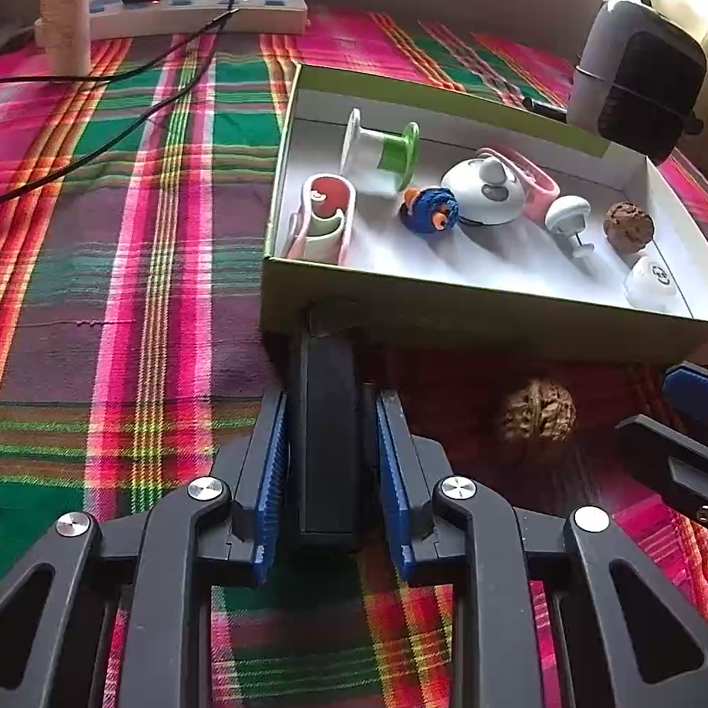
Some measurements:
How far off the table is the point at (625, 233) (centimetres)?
around 1.8 cm
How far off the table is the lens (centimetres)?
around 12.5 cm
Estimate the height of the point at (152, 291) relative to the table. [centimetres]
around 0.0 cm
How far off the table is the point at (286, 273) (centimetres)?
around 3.3 cm
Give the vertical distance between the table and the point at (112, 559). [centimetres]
around 4.1 cm
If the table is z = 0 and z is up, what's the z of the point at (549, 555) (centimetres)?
around 5.5 cm
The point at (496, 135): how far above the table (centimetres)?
around 1.8 cm
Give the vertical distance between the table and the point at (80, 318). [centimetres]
around 0.0 cm
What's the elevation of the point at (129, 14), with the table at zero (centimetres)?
around 2.0 cm
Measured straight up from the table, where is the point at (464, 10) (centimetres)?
around 1.9 cm
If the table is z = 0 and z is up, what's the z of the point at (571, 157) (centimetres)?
around 1.7 cm
